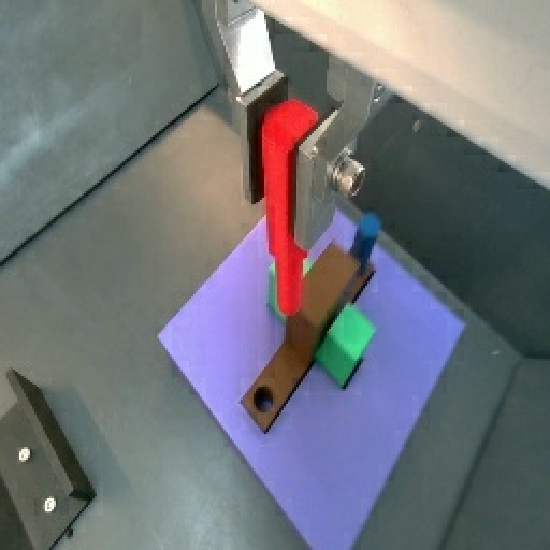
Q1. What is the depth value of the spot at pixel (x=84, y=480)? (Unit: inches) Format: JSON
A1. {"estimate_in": 12.9}

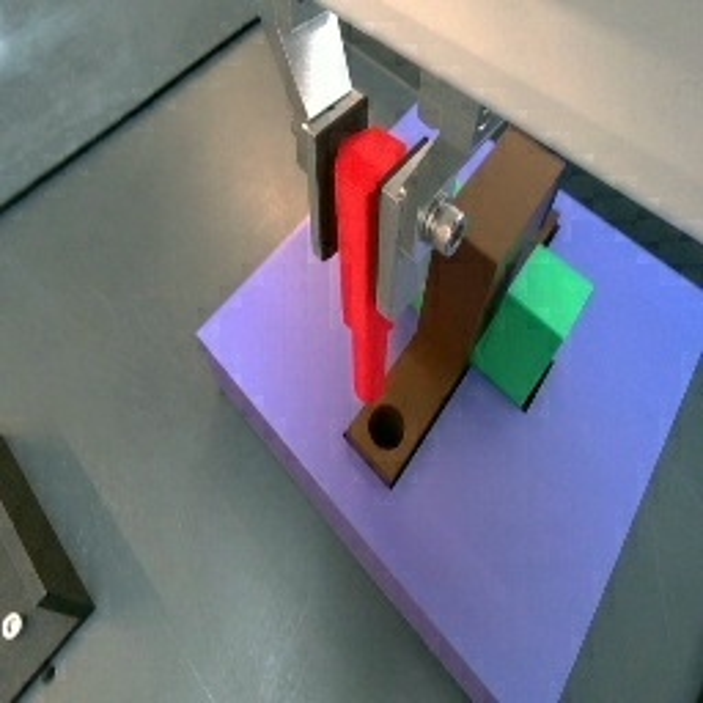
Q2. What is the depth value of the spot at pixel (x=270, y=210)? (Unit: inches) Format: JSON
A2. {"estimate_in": 14.3}

